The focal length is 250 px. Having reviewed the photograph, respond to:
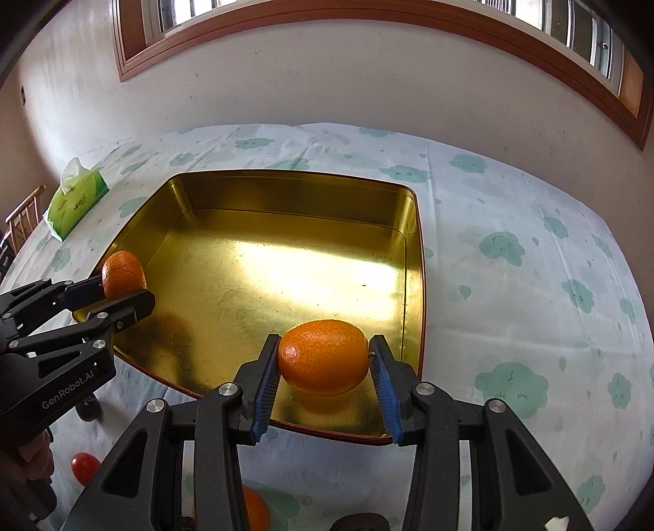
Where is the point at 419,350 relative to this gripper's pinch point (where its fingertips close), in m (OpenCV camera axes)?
(0.041, -0.004, -0.025)

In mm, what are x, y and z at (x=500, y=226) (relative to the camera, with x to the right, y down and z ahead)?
(197, -58, 231)

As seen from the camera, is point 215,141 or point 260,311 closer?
point 260,311

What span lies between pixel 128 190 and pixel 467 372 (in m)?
0.502

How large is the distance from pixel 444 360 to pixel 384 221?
0.122 m

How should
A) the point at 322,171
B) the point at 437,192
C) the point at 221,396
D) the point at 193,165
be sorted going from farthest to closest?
the point at 193,165
the point at 322,171
the point at 437,192
the point at 221,396

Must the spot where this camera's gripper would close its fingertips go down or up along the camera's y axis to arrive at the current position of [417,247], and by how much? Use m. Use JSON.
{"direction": "up", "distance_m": 0.055}

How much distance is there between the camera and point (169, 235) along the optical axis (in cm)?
22.7

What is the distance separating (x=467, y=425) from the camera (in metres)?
0.059

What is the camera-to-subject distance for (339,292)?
0.184 meters

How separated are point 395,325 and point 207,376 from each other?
133 mm

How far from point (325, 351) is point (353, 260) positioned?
0.382 ft

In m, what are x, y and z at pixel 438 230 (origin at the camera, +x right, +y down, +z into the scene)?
(0.109, -0.046, 0.224)

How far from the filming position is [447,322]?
16.7 centimetres

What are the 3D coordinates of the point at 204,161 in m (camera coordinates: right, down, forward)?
(-0.186, -0.178, 0.327)

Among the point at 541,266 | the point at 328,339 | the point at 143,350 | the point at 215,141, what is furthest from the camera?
the point at 215,141

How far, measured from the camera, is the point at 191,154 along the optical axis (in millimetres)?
353

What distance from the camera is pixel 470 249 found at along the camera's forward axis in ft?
0.687

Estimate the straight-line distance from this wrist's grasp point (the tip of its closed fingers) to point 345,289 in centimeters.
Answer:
6.4

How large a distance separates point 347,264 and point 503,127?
49.2 cm

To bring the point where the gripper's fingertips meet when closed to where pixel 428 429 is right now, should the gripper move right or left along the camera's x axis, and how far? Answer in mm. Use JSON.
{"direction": "right", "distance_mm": 27}

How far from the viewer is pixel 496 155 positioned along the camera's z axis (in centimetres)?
41.1

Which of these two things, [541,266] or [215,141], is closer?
[541,266]

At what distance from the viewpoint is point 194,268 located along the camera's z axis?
0.200 metres

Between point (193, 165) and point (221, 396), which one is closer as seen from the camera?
point (221, 396)

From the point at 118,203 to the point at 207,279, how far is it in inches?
10.79

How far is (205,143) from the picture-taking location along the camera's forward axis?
37.4 centimetres
